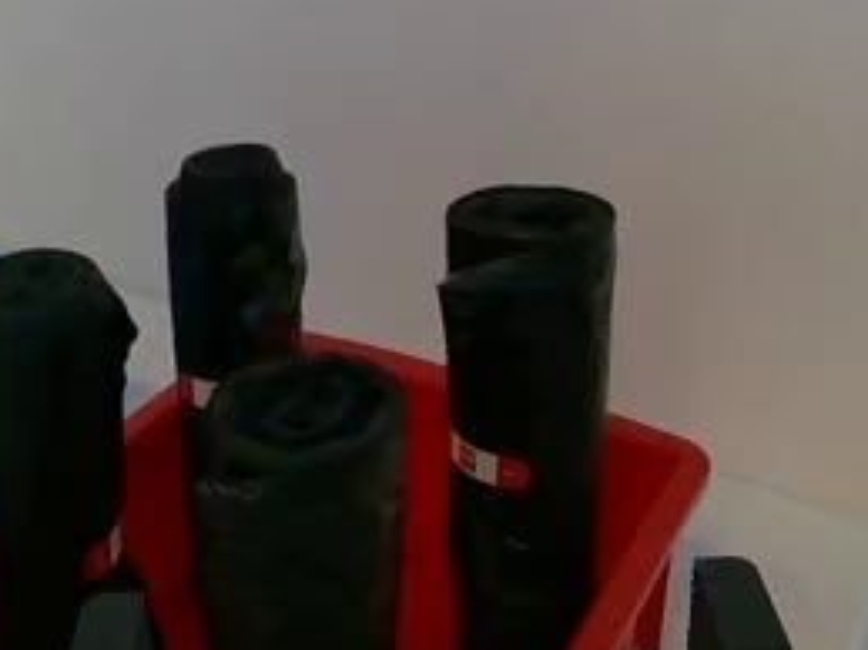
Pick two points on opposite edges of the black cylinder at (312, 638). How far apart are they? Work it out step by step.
Real size ≈ 4.0 cm
Edges: (209, 636), (396, 641)
Apparent size = √((396 - 209)² + (641 - 636)²) = 187 px
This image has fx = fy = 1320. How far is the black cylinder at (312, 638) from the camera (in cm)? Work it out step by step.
Distance = focal length × real size / apparent size = 1320 × 4.0 / 187 = 28.2 cm
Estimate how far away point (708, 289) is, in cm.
51.4
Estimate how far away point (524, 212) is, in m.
0.365
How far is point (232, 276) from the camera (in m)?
0.388
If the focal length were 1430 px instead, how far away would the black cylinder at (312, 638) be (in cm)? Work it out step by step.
Distance = focal length × real size / apparent size = 1430 × 4.0 / 187 = 30.6 cm
